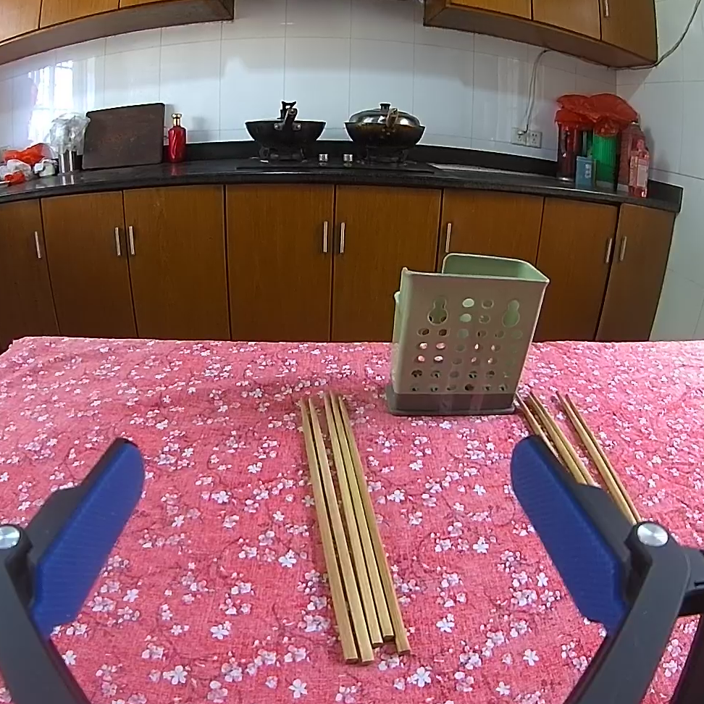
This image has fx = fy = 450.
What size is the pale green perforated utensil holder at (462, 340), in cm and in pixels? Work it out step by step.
Actual span ≈ 15.9 cm
Edge pixels: (459, 415), (475, 255)
Span in the image = √((475 − 459)² + (415 − 255)²) = 161 px
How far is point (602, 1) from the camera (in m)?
1.35
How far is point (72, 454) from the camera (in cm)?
33.2
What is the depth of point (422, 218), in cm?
154.8
